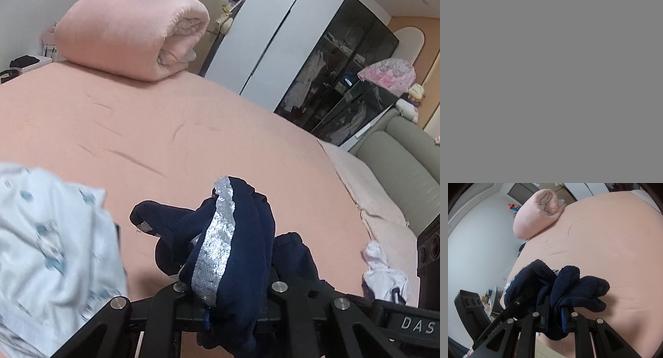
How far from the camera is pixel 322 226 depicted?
51.0 centimetres

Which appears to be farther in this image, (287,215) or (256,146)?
(256,146)

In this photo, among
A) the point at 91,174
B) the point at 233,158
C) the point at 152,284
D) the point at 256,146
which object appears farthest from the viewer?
the point at 256,146

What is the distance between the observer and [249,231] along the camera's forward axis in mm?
87

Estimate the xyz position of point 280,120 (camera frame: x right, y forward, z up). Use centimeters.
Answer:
(35.3, 115.7, 34.9)

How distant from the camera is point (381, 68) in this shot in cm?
134.9

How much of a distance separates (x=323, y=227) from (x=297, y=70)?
1748mm

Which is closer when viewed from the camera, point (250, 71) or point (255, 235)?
point (255, 235)

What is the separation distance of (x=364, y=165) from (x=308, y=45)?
1.24m

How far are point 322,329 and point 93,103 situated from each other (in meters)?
0.63

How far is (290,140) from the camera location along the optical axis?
0.94m

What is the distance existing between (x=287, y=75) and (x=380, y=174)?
124.8 cm

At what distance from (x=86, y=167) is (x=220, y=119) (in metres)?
0.53

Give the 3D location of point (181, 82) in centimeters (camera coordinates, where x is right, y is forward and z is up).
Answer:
(-18.5, 89.9, 45.5)

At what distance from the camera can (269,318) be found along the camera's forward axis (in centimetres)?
6.4

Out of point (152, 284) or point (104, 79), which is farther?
point (104, 79)

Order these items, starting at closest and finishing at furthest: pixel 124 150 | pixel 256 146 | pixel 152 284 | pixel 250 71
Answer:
pixel 152 284, pixel 124 150, pixel 256 146, pixel 250 71

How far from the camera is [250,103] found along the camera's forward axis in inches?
45.51

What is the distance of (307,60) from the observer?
5.454ft

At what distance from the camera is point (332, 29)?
1423 millimetres

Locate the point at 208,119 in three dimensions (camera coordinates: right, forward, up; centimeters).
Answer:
(-4.1, 69.9, 20.7)

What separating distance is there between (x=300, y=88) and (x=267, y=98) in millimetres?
368

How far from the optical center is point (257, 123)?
92.1cm
